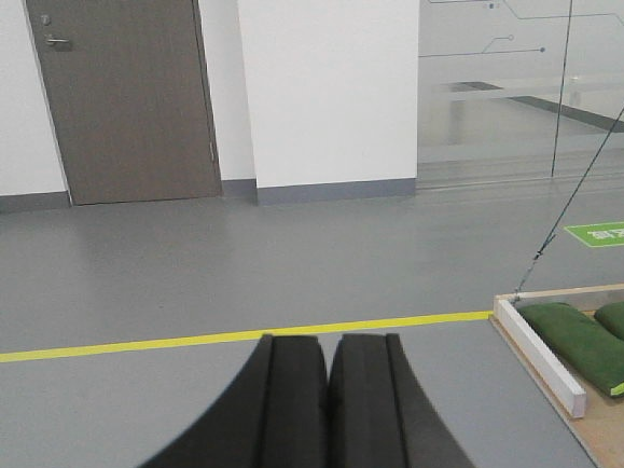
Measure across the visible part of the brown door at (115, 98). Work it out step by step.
Real size ≈ 89.9 cm
Opposite edges: (50, 107), (208, 86)
Size in the image = √((208 - 50)² + (107 - 86)²) = 159 px
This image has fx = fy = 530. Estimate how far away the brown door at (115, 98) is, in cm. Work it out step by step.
Distance = focal length × real size / size in the image = 530 × 89.9 / 159 = 299.7 cm
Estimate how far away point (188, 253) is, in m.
2.512
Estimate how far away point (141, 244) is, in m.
2.662
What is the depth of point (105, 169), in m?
3.231
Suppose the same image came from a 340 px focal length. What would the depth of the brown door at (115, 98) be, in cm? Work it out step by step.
Distance = focal length × real size / size in the image = 340 × 89.9 / 159 = 192.2 cm
